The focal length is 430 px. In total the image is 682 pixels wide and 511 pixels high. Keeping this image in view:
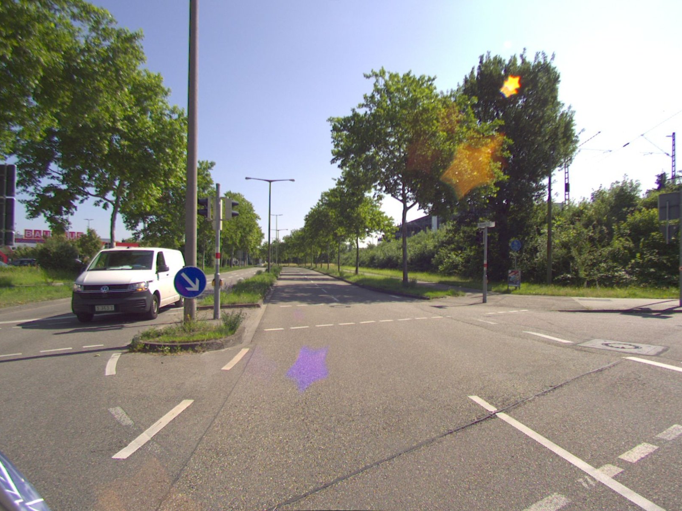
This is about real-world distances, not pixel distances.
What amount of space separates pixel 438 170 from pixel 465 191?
9.85 ft

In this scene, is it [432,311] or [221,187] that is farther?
[432,311]

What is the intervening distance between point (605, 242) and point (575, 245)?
2.36 metres

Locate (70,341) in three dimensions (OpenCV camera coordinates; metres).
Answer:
(-5.11, 1.58, 8.01)

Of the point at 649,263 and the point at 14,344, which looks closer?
the point at 14,344

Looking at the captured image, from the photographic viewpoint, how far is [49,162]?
23927mm

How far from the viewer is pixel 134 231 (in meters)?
39.5

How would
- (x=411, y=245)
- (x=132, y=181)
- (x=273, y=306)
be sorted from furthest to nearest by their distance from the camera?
1. (x=411, y=245)
2. (x=132, y=181)
3. (x=273, y=306)

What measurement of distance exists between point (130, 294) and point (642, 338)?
12264mm

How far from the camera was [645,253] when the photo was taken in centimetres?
2483

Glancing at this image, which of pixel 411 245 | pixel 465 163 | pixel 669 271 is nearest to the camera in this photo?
pixel 465 163

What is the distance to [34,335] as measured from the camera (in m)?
8.79

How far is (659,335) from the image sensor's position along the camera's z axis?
33.2 ft

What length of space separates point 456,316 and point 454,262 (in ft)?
104

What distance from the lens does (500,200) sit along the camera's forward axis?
29608 millimetres

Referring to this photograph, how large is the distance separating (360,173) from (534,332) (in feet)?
56.3

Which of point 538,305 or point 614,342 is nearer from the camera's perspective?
point 614,342

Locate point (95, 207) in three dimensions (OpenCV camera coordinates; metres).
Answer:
(-16.40, -3.14, 28.26)

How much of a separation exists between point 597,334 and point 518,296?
1254 cm

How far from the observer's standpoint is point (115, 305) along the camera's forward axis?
35.3ft

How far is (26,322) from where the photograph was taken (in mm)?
11191

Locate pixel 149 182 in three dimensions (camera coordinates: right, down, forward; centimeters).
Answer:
(-1125, -421, 2489)

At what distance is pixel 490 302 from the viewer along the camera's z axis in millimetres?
19398
